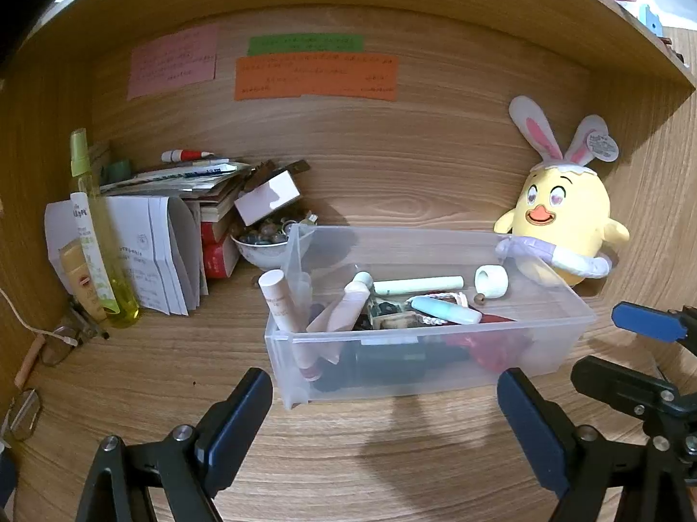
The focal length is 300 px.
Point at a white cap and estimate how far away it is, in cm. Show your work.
Position in the image: (491, 279)
Edge pixels: (491, 264), (491, 298)
Size in pixels = 298 - 264 = 34 px
Real size: about 3.9 cm
Distance = focal length * real size / size in pixels = 300 * 3.9 / 34 = 34.4 cm
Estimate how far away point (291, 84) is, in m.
0.291
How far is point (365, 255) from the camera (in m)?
0.315
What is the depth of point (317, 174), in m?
0.368
